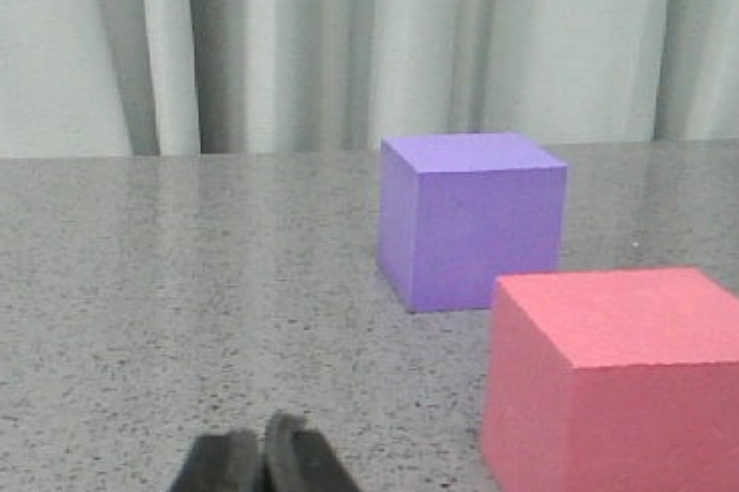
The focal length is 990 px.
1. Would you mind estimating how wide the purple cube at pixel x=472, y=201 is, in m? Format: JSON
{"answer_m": 0.079}
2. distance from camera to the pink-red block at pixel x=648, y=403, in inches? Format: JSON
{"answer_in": 9.3}
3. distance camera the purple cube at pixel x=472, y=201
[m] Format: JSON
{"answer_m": 0.391}
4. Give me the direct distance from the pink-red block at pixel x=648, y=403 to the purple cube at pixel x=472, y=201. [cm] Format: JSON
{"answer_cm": 16.6}
